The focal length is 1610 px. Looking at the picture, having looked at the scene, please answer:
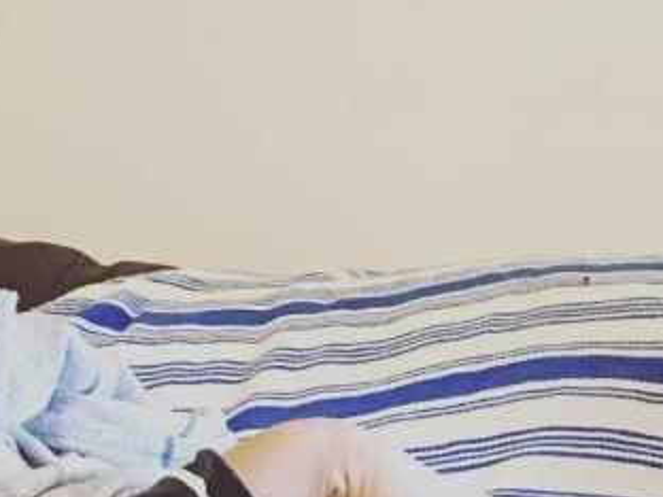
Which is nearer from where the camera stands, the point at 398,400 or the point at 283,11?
the point at 398,400

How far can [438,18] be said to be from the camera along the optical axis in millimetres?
1576

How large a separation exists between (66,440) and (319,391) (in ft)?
0.82

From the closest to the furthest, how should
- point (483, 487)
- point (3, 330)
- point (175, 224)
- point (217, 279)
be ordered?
point (3, 330) → point (483, 487) → point (217, 279) → point (175, 224)

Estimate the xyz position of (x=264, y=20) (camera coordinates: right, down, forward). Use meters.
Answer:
(-0.07, -0.23, 1.64)

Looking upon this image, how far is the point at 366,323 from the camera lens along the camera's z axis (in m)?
1.23

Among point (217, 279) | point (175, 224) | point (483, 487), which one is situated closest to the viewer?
point (483, 487)

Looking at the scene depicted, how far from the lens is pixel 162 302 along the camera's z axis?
130cm

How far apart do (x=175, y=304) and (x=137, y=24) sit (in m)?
0.48

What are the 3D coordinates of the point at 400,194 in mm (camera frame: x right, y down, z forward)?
(66, -52, 1550)

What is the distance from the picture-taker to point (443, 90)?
5.11 feet

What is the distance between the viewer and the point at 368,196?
5.12 feet

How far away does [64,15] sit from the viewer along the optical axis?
1715 mm

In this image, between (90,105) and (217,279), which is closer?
(217,279)

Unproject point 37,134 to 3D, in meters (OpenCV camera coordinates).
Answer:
(-0.31, -0.12, 1.69)

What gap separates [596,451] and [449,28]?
59 centimetres

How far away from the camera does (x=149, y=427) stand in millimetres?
1018

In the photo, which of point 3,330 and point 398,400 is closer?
point 3,330

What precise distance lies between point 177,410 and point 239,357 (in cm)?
7

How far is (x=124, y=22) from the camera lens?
1.69 metres

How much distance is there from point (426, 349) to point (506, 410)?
85mm

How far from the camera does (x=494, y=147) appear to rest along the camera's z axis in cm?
153
